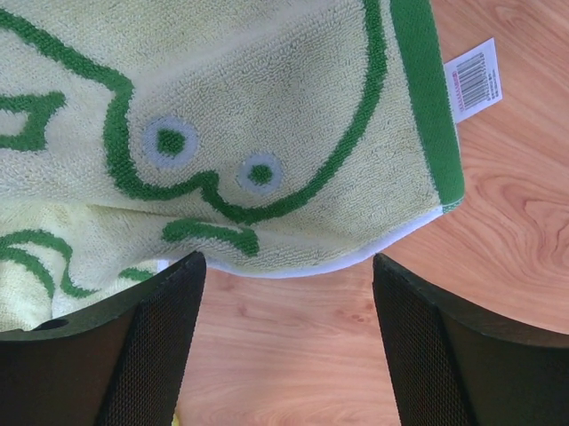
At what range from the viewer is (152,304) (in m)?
0.092

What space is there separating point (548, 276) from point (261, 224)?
8.09 inches

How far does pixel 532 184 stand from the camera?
0.636ft

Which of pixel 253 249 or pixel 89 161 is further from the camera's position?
pixel 253 249

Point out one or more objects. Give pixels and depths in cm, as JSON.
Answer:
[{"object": "towel", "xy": [268, 106], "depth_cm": 14.0}]

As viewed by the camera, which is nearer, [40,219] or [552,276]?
[40,219]

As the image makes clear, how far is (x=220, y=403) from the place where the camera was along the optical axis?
229 millimetres

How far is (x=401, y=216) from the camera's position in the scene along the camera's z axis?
179 mm

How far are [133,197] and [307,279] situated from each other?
0.339 feet

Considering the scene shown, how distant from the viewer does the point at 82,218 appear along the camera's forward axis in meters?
0.139

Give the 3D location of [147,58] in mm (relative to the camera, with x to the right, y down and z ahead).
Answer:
(-53, -58, 126)

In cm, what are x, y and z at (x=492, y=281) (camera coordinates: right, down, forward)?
(13.2, 4.3, 22.5)

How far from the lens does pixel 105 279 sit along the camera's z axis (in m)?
0.144

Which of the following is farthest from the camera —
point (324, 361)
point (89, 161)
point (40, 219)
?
point (324, 361)

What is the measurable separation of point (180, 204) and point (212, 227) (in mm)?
16

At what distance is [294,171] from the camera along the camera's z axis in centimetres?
15.9

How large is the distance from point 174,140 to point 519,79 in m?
0.160

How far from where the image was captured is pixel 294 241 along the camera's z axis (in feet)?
0.508
